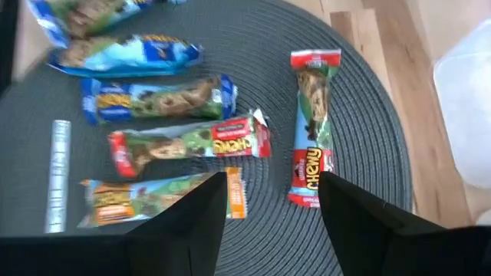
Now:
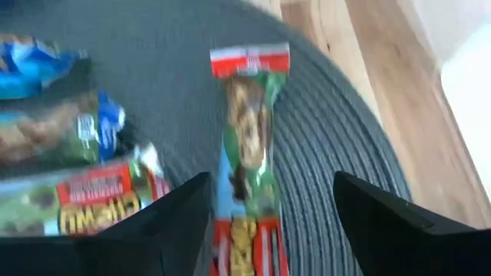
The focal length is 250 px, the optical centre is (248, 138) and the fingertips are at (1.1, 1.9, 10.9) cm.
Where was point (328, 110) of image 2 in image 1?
[359, 89]
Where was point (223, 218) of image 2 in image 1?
[301, 149]
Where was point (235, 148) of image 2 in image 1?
[308, 110]
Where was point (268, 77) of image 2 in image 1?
[328, 70]
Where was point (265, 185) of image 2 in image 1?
[326, 132]
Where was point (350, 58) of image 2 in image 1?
[375, 55]
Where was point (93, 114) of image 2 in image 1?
[219, 88]
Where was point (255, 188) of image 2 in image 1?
[321, 134]
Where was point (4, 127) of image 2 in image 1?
[172, 94]
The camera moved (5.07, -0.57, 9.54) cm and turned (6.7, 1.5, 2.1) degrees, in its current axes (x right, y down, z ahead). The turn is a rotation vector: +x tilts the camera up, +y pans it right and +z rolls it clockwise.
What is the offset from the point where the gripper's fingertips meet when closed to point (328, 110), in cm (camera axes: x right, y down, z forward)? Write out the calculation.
Match in image 1: (359, 89)
Lens distortion: small, but there's too little parallax to triangulate reliably
Depth ≈ 14.4 cm
Right of the camera = (x - centre x) · depth / focal length = (328 - 248) · 14.4 / 250 = 4.6 cm
Down from the camera = (y - centre y) · depth / focal length = (110 - 138) · 14.4 / 250 = -1.6 cm
Offset = (right, down, depth) - fingertips = (4.6, -1.6, 14.4) - (1.1, 1.9, 10.9) = (3.5, -3.5, 3.5) cm
Between the fingers? no
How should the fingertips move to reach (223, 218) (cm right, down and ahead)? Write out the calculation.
Match in image 1: (301, 149)
Lens distortion: small
Corrected for the turn = (301, 149) rotated by (-6.7, -1.5, -2.1) degrees = (296, 177)
Disparity in x = 296 - 223 = 73 px
Pixels from centre = 296 - 248 = 48 px
Depth = (focal length · move right - pixels from centre · move ahead) / disparity = (250 · 5.07 - 48 · 9.54) / 73 = (1267.5 - 457.92) / 73 = 809.58 / 73 = 11.1 cm
Right of the camera = (x - centre x) · depth / focal length = (223 - 248) · 11.1 / 250 = -1.1 cm
Down from the camera = (y - centre y) · depth / focal length = (218 - 138) · 11.1 / 250 = 3.6 cm
Offset = (right, down, depth) - fingertips = (-1.1, 3.6, 11.1) - (1.1, 1.9, 10.9) = (-2.2, 1.7, 0.2) cm
Between the fingers? maybe
